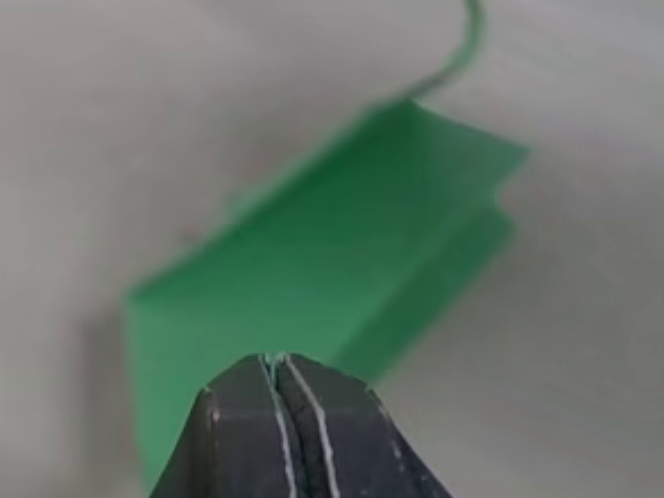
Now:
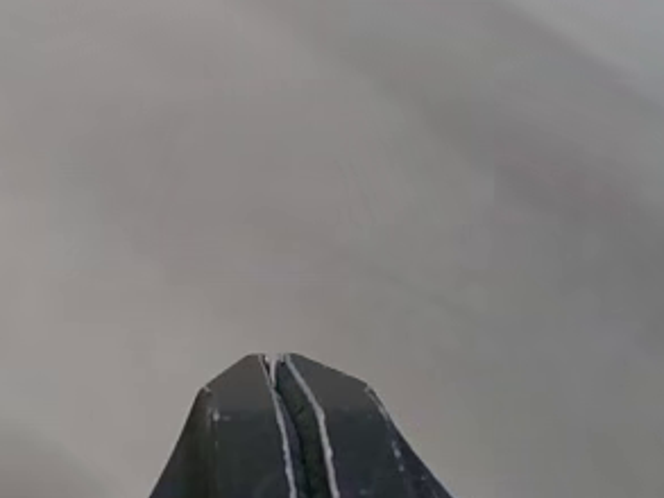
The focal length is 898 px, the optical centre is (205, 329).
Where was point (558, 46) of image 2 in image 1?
[532, 36]
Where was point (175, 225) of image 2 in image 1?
[181, 214]
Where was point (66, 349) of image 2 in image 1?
[88, 330]
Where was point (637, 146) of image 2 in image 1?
[612, 125]
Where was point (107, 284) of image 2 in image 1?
[122, 270]
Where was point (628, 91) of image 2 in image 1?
[601, 75]
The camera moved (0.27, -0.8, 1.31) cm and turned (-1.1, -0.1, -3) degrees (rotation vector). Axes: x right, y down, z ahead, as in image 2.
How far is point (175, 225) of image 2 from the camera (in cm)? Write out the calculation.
In image 1: (181, 214)
Lens distortion: small
Without the rotation = (181, 214) rotated by (1.1, 0.1, 3) degrees = (189, 195)
Disparity in y = 195 - 225 = -30 px
Pixels from centre = 195 - 329 = -134 px
Depth = (focal length * move down - pixels from centre * move ahead) / disparity = (898 * (-0.8) - (-134) * 1.31) / (-30) = (-718.4 - (-175.54)) / (-30) = -542.86 / (-30) = 18.1 cm
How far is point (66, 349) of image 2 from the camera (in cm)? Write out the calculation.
In image 1: (88, 330)
Lens distortion: small
Without the rotation = (88, 330) rotated by (1.1, 0.1, 3) degrees = (90, 307)
Disparity in y = 307 - 349 = -42 px
Pixels from centre = 307 - 329 = -22 px
Depth = (focal length * move down - pixels from centre * move ahead) / disparity = (898 * (-0.8) - (-22) * 1.31) / (-42) = (-718.4 - (-28.82)) / (-42) = -689.58 / (-42) = 16.4 cm
